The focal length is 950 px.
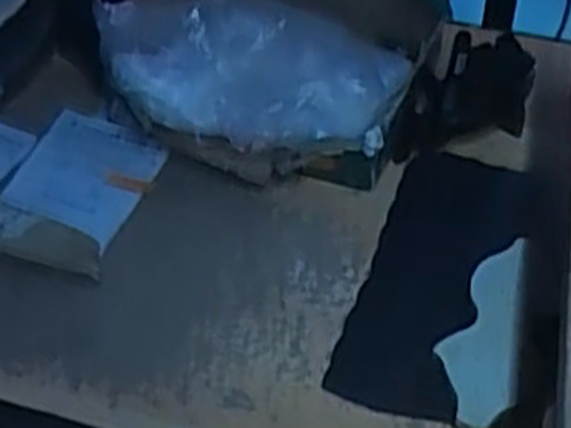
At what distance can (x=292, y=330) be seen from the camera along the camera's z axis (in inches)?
32.03

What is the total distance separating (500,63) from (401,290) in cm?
27.6

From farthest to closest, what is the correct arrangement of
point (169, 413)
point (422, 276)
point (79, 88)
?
point (79, 88) → point (422, 276) → point (169, 413)

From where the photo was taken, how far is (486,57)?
97.5cm

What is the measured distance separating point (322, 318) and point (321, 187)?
0.146 meters

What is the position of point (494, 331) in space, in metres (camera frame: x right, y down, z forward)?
(0.175, 0.099, 0.800)

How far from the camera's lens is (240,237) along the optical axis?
0.881m

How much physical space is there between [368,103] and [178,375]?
338mm

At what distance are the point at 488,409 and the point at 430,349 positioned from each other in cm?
6.8

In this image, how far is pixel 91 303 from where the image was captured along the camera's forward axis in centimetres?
83.4

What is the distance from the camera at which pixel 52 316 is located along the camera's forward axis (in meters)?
0.827

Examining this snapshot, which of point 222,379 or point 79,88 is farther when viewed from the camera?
point 79,88

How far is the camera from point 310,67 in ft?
3.070

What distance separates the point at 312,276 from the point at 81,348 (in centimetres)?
21.1

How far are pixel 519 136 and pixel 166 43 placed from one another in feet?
1.207

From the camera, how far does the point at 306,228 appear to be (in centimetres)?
88.7

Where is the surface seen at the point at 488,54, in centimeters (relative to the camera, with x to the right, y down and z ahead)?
(20.7, -16.3, 97.4)

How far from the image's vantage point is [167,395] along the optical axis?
2.516ft

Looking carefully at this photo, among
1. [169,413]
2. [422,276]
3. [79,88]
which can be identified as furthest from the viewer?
[79,88]

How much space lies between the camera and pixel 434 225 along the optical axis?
899 millimetres

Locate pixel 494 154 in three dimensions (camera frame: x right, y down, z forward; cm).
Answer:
(21.4, -6.1, 97.9)

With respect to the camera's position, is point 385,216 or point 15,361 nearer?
point 15,361
